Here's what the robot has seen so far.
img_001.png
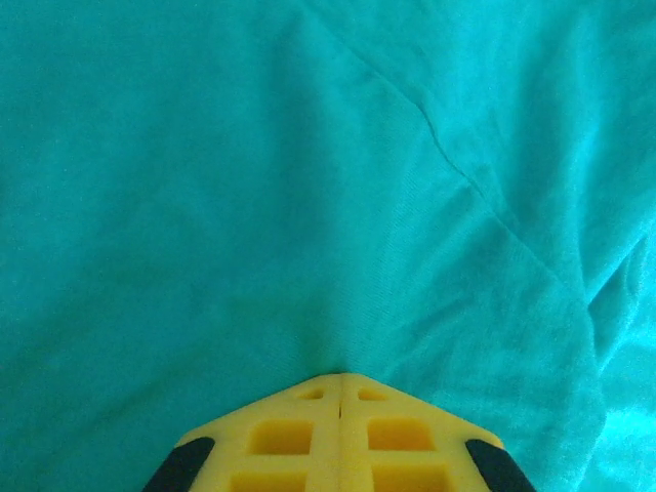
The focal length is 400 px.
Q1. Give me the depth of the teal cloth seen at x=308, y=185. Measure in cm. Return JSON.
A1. {"answer_cm": 8}

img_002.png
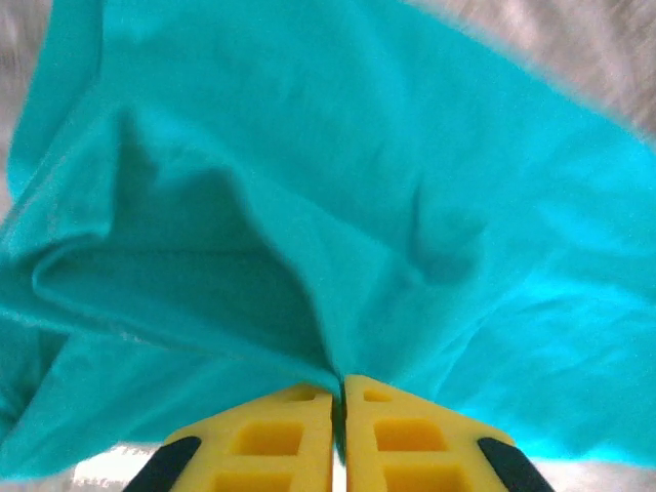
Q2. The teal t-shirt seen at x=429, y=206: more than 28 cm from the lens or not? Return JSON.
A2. {"answer": false}

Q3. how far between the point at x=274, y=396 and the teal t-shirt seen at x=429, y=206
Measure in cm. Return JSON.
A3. {"answer_cm": 13}

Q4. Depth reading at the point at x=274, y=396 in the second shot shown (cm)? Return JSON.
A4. {"answer_cm": 8}

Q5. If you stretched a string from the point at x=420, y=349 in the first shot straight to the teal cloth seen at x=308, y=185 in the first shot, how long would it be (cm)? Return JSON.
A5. {"answer_cm": 5}

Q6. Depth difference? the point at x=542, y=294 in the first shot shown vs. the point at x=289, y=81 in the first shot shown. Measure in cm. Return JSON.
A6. {"answer_cm": 3}

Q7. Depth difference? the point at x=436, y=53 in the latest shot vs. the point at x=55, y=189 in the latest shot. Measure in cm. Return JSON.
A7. {"answer_cm": 7}

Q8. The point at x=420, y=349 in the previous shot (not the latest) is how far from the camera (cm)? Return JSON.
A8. {"answer_cm": 10}

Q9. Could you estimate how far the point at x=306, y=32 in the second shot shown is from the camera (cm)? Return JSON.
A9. {"answer_cm": 16}

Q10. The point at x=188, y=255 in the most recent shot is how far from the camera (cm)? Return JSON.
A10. {"answer_cm": 14}

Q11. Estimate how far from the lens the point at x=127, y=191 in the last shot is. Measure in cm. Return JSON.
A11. {"answer_cm": 13}

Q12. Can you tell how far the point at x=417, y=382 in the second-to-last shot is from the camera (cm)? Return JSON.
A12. {"answer_cm": 10}

